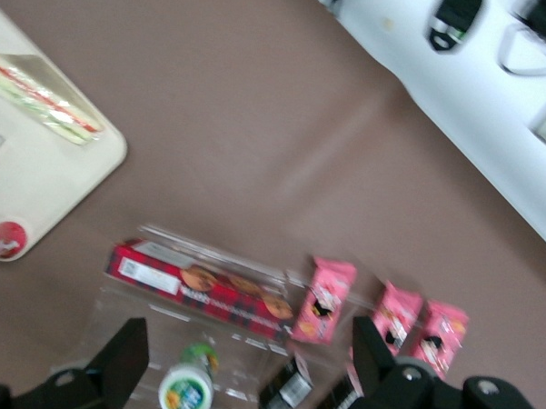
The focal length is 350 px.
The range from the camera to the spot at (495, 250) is 570 mm.
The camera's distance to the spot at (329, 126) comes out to 560 mm.
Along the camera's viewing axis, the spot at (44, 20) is 540 mm out.
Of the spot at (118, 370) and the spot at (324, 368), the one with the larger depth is the spot at (324, 368).
